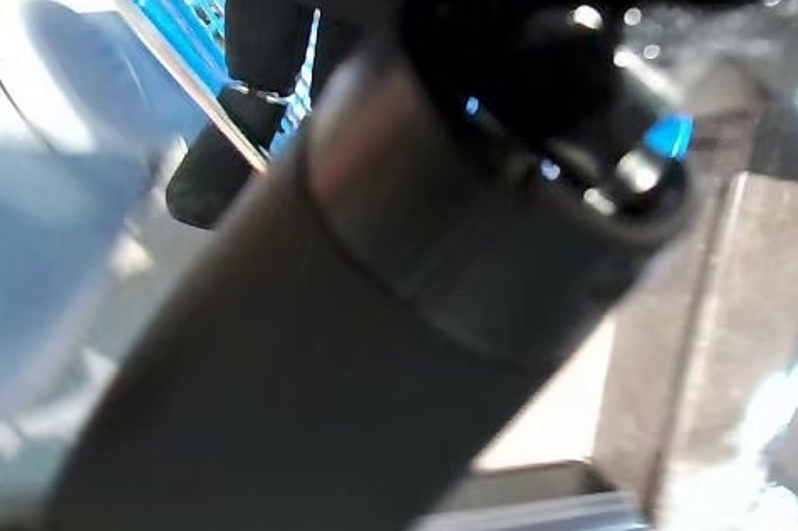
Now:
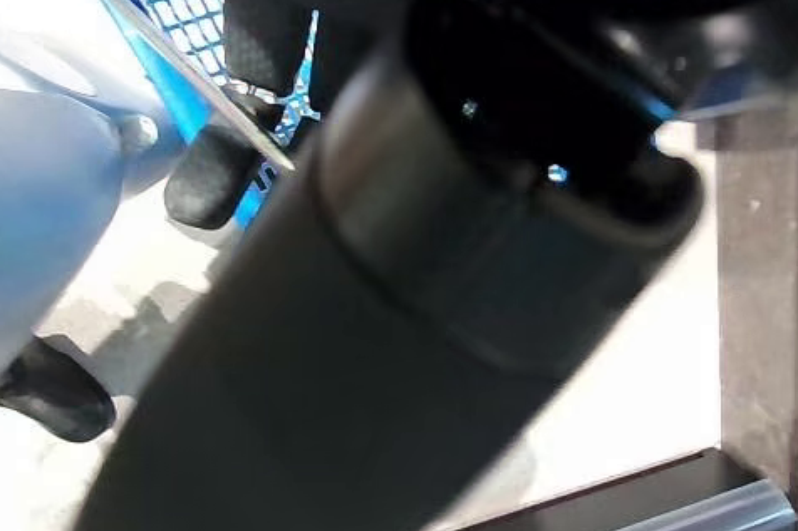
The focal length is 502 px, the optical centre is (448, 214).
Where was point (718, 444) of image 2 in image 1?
[587, 459]
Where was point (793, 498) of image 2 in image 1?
[643, 515]
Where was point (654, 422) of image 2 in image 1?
[531, 420]
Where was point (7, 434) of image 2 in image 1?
out of view
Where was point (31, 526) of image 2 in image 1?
out of view
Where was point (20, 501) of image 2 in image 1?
out of view
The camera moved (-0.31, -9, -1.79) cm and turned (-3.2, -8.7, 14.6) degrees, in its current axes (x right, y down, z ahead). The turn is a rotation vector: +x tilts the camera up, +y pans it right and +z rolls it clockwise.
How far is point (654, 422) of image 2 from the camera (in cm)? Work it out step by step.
Match in image 1: (531, 420)
Lens distortion: small
Corrected for the turn = (531, 420) rotated by (3.2, 8.7, -14.6) degrees = (657, 359)
Shift in y = 359 − 422 = -63 px
Pixels from centre = 359 − 214 = 145 px
Depth = (focal length × move down − pixels from centre × move ahead) / shift = (502 × (-9) − 145 × (-1.79)) / (-63) = (-4518 − (-259.55)) / (-63) = -4258.45 / (-63) = 67.6 cm
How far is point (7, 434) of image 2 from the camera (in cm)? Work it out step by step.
Match in image 1: out of view, so can't triangulate
Depth ≈ 48.4 cm
